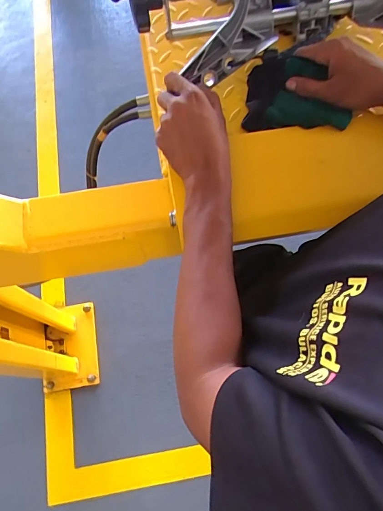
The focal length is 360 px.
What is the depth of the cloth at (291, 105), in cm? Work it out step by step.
Edges: (244, 117), (352, 117)
Real span ≈ 15.2 cm
Span in pixels = 352 - 244 = 108 px
Distance = focal length * real span / span in pixels = 360 * 15.2 / 108 = 50.7 cm
